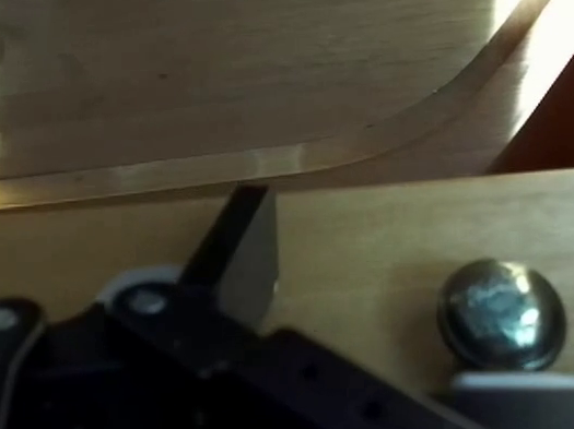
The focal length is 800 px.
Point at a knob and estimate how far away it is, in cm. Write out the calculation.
Location: (503, 317)
Edge pixels: (436, 313), (565, 316)
Apparent size = √((565 − 436)² + (316 − 313)²) = 129 px
Real size ≈ 2.1 cm
Distance from the camera = focal length × real size / apparent size = 800 × 2.1 / 129 = 13.0 cm
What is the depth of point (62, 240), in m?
0.161
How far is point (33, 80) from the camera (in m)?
0.354
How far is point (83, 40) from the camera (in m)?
0.339
